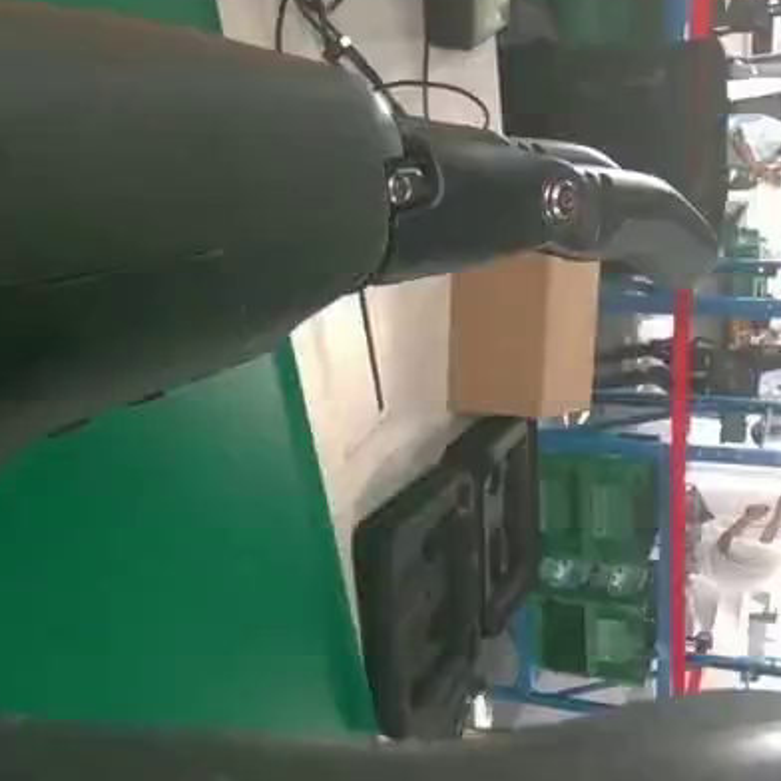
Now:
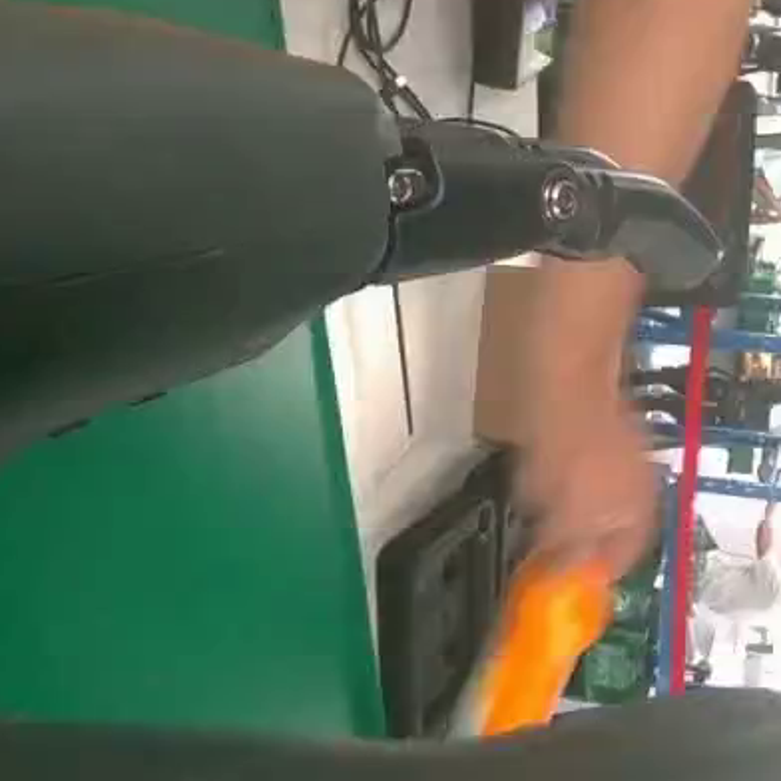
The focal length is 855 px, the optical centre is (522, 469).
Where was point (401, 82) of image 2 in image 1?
[346, 42]
